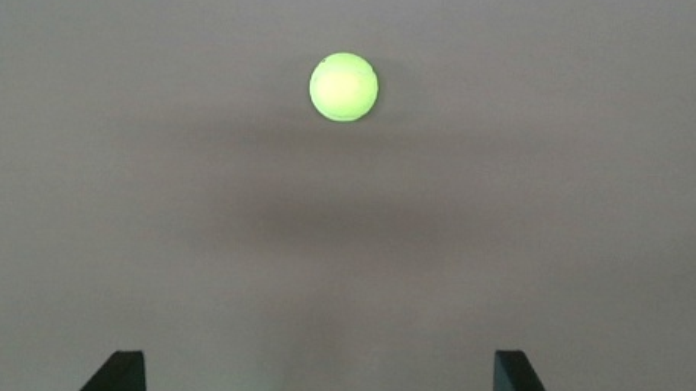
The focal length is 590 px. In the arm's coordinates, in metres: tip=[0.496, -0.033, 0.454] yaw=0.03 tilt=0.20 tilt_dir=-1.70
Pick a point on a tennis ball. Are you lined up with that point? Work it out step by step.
Tennis ball: pixel (342, 80)
Where the gripper would land: (361, 79)
Error right in the picture ≈ -0.017 m
Error up in the picture ≈ 0.000 m
Picture right, in the arm's axes = (cos(yaw), sin(yaw)) = (cos(0.03), sin(0.03)) = (1.000, 0.030)
Picture up, in the arm's axes = (-sin(yaw), cos(yaw)) = (-0.030, 1.000)
Move = error right × picture right + error up × picture up = -0.017 × (1.000, 0.030) + 0.000 × (-0.030, 1.000) = (-0.017, -0.001) m
Target = tip + move = (0.496, -0.033) + (-0.017, -0.001) = (0.479, -0.034) m
Distance to move = √((-0.017)² + (-0.001)²) = 0.017 m
Lined up (within 0.02 m)? 0.017 < 0.02, so yes
